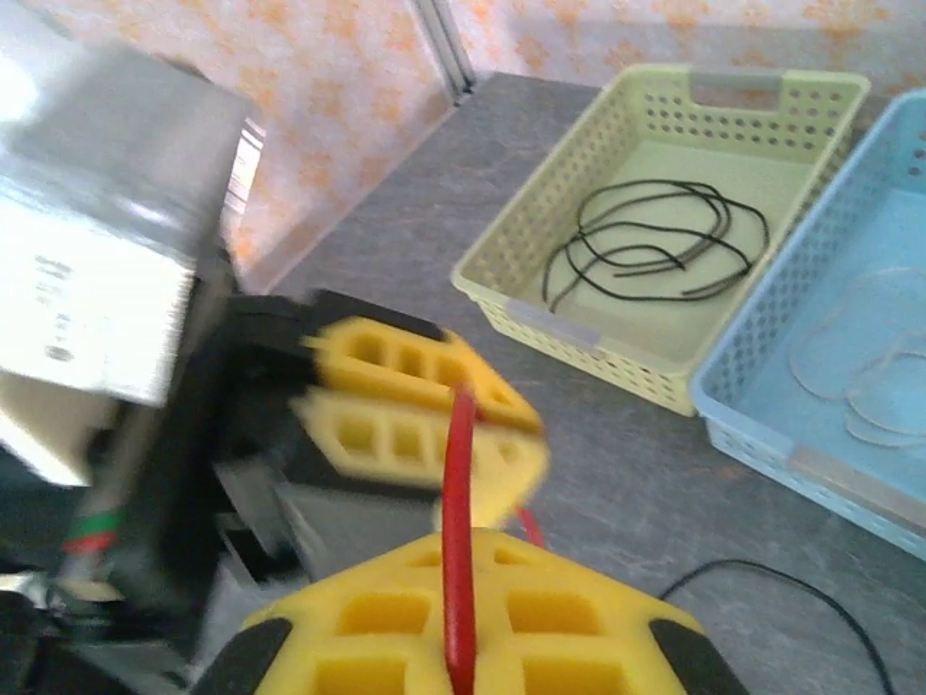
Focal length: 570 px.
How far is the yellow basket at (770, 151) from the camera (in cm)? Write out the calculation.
Real span ≈ 28.8 cm
Opposite edges: (563, 359), (734, 70)
Span in pixels = √((734 − 563)² + (359 − 70)²) = 336 px
Distance = focal length × real span / span in pixels = 570 × 28.8 / 336 = 48.9 cm
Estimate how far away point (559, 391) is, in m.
0.46
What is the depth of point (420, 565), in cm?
7.8
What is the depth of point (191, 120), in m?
0.08
